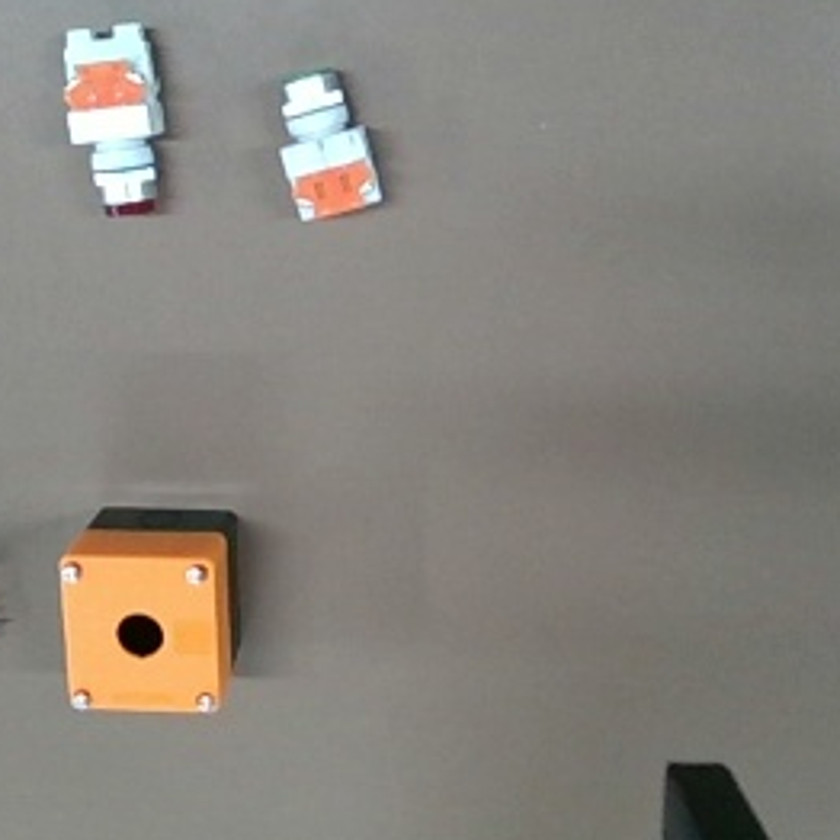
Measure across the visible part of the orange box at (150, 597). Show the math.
Physical size ≈ 9.4 cm
Endpoints: (150, 511), (150, 710)
Size in pixels = 710 − 511 = 199 px
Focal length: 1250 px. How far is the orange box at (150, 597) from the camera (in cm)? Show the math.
Depth = focal length × physical size ÷ size in pixels = 1250 × 9.4 ÷ 199 = 59.0 cm
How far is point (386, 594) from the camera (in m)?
0.625
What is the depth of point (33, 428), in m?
0.614
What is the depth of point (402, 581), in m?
0.622
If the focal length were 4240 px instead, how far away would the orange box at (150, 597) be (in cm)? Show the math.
Depth = focal length × physical size ÷ size in pixels = 4240 × 9.4 ÷ 199 = 200.3 cm
